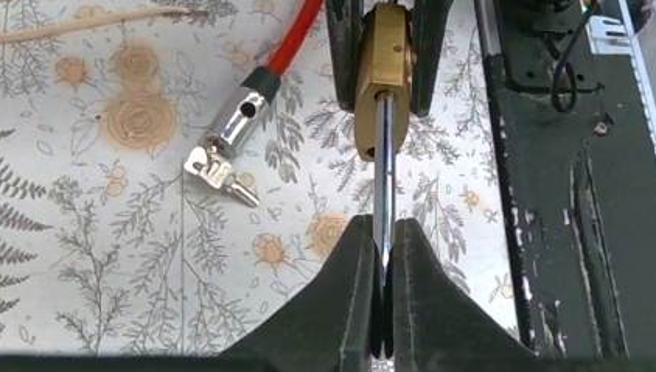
### What's the camera depth reading for the surface at column 177, row 128? Use cm.
43.4 cm.

### How far is the steel stem near column 384, row 171 located from the surface at column 177, row 128? Use cm.
31.3 cm.

### how far between the surface at column 327, row 70 and the surface at column 319, row 285
Use cm.
37.3 cm.

### What margin of depth does the surface at column 611, row 210 have over the steel stem near column 384, row 171? Use cm.
30.3 cm.

